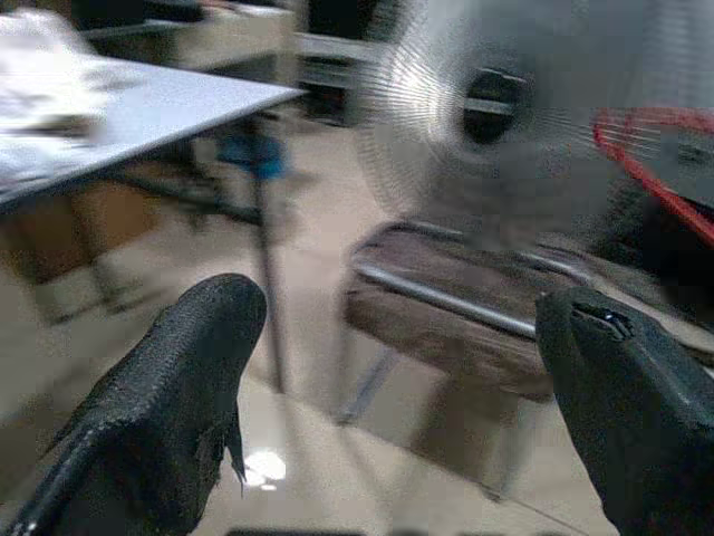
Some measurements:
excess range of the spot at pixel (264, 231) relative to the spot at pixel (613, 114): 31.2 centimeters
excess range of the spot at pixel (433, 493) relative to the spot at pixel (671, 16): 37.8 centimeters
excess range of the spot at pixel (504, 233) relative to the spot at pixel (449, 24): 9.4 centimeters
the spot at pixel (47, 162) distance from viewpoint: 41.5 centimeters
